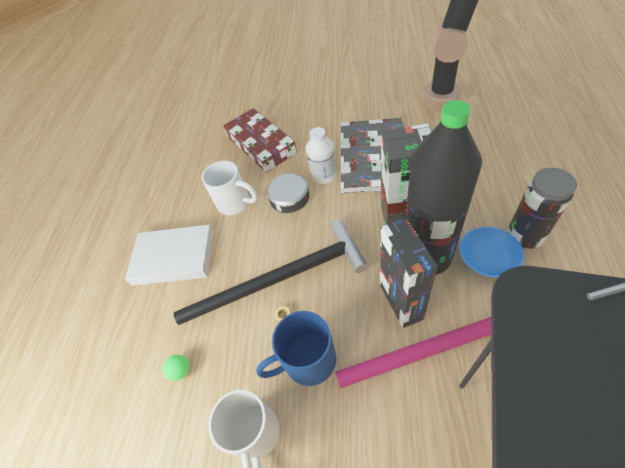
The Euclidean distance from the box at (171, 255) to the mug at (302, 349) measures 31.2 centimetres.
From where the picture was taken, the box at (171, 255) is about 72.7 centimetres away.
The camera sees the point at (531, 416) at a depth of 25.0 centimetres.
The real-world distance between the bowl at (490, 251) and the point at (9, 305) is approximately 90.9 centimetres.
The distance from the camera to the bowl at (490, 251) comes out to 66.7 centimetres.
